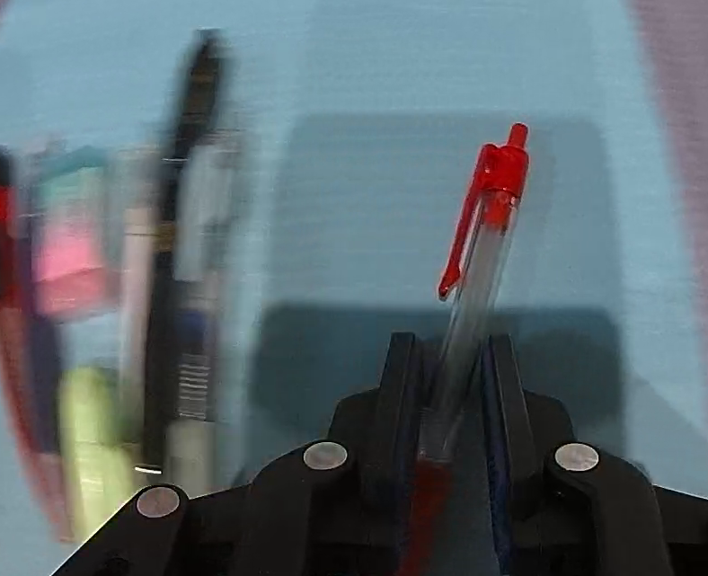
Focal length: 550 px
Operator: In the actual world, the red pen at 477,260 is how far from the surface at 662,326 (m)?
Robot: That's roughly 0.052 metres.
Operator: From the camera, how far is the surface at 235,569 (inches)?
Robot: Looks like 2.5 inches.
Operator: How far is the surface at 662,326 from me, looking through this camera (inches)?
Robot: Estimated at 4.9 inches.
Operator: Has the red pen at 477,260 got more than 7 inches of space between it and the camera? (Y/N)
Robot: N
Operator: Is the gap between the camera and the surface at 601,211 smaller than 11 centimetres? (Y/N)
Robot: N
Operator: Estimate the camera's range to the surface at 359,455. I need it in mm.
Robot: The surface at 359,455 sits about 87 millimetres away.
